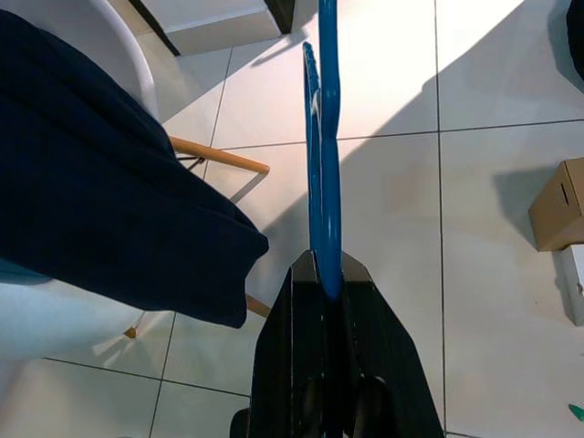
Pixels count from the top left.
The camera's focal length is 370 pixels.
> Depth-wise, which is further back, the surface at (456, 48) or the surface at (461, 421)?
surface at (456, 48)
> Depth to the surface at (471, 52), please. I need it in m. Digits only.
0.851
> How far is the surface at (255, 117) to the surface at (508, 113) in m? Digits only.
0.604
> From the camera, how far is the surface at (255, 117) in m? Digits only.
1.019
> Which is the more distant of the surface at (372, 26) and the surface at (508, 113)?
surface at (372, 26)
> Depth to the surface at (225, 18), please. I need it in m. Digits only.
1.058
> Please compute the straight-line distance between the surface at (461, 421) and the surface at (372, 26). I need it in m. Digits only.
0.904
